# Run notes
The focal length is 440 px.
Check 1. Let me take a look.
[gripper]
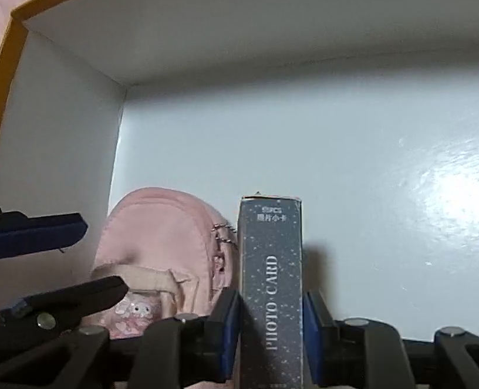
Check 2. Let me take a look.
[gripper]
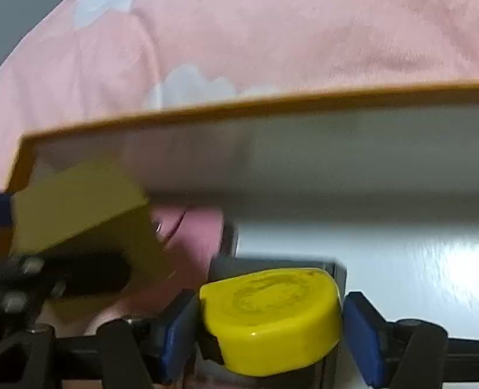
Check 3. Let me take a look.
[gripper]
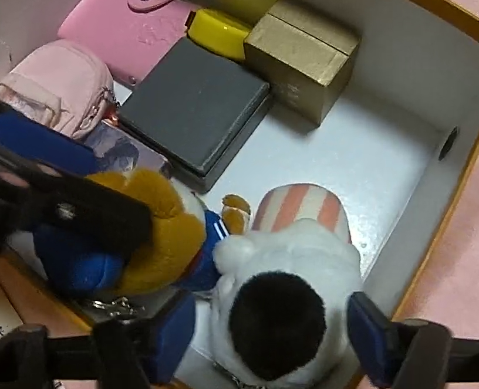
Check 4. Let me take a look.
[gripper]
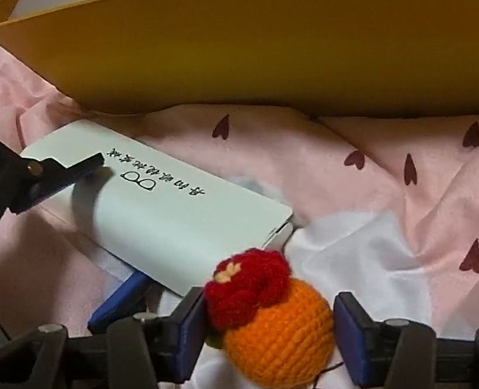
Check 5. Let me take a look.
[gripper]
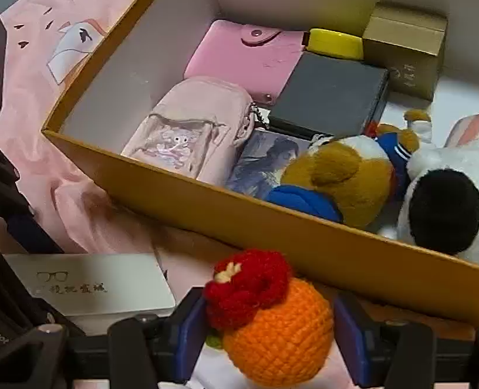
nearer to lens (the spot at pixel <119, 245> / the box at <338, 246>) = box at <338, 246>
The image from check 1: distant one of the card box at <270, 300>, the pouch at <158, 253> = pouch
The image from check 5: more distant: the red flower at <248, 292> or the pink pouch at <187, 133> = pink pouch
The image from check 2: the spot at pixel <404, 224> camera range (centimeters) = 23.8
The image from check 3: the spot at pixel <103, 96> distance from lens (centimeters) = 27.8
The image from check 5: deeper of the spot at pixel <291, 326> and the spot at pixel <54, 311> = spot at pixel <54, 311>
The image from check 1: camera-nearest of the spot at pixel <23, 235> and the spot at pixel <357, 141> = spot at pixel <23, 235>
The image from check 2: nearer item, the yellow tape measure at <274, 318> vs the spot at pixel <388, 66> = yellow tape measure at <274, 318>
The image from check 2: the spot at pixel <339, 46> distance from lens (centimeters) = 25.6
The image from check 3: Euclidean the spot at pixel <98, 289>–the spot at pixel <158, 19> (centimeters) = 21.9
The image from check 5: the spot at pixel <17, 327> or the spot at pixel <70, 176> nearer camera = spot at pixel <17, 327>
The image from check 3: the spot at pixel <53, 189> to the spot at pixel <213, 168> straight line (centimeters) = 14.7
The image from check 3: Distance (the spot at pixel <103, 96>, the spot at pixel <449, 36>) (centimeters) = 21.5
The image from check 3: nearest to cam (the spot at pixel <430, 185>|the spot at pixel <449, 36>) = spot at pixel <449, 36>
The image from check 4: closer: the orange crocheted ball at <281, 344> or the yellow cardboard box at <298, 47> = orange crocheted ball
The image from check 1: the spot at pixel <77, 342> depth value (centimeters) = 8.5
